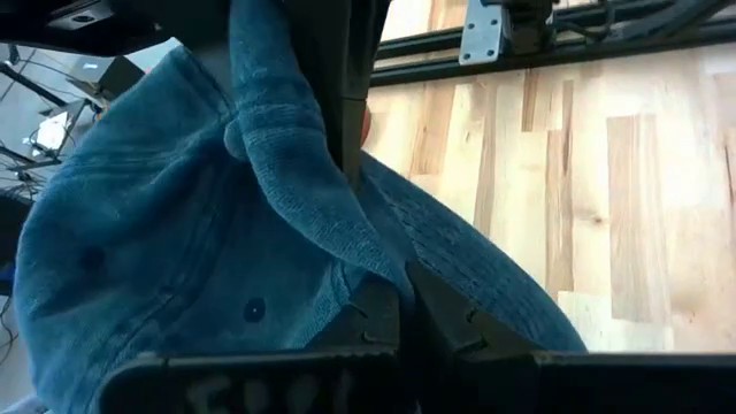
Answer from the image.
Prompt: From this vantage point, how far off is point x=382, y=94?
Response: 552 millimeters, roughly.

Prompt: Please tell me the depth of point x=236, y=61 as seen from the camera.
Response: I'd say 111 millimeters.

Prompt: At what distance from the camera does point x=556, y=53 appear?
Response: Somewhere near 447 millimeters.

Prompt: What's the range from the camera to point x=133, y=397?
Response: It's about 36 millimeters away.

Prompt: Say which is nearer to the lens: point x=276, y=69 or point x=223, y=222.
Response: Point x=276, y=69 is nearer the lens.

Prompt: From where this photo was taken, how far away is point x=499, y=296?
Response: 111 millimeters from the camera.

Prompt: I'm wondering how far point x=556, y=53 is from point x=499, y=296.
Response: approx 439 millimeters

